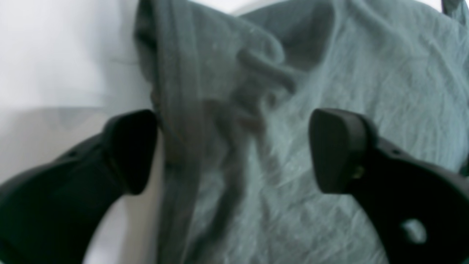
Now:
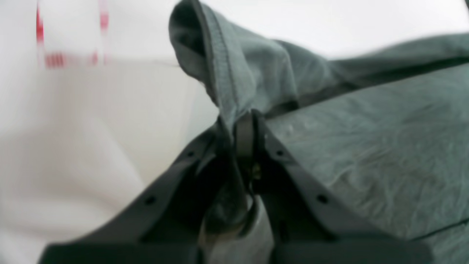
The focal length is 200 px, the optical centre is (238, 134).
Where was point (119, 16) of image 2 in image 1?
out of view
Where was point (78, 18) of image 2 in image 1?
out of view
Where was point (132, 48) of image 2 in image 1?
out of view
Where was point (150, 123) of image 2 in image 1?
out of view
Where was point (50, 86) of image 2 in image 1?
out of view
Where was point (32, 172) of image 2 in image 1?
out of view
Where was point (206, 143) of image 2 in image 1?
on the gripper
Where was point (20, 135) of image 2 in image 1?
out of view
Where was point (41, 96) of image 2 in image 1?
out of view
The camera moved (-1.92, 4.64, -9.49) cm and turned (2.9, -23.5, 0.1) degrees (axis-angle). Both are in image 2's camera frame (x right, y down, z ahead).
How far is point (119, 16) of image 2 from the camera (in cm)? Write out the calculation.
Match in image 1: out of view, so can't triangulate
Depth: about 22.4 cm
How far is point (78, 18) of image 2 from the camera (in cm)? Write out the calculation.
Match in image 1: out of view, so can't triangulate
Depth: about 22.5 cm
